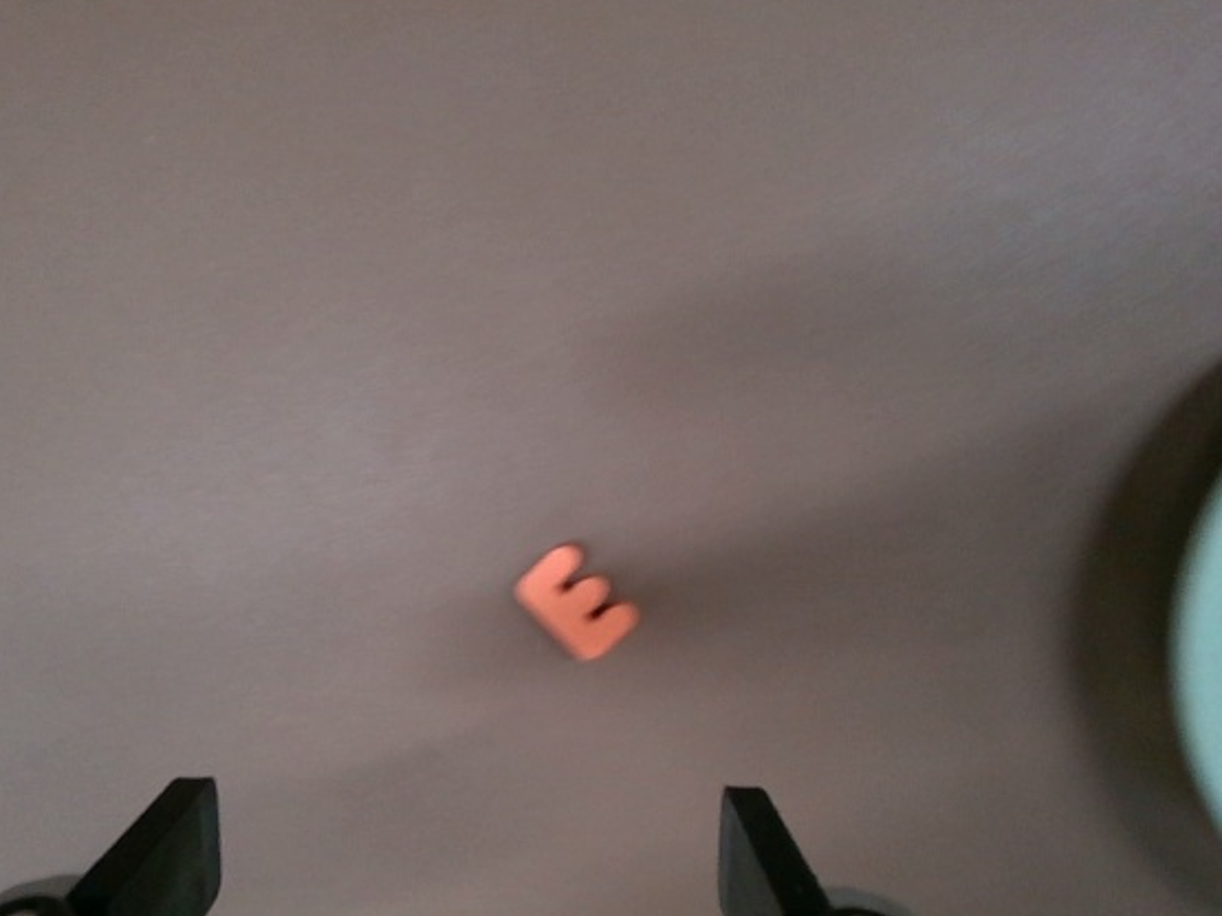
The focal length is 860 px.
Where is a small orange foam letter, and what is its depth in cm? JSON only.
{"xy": [573, 611], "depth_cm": 24.7}
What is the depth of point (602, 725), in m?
0.258
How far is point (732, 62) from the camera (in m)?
0.232
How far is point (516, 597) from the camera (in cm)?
25.7
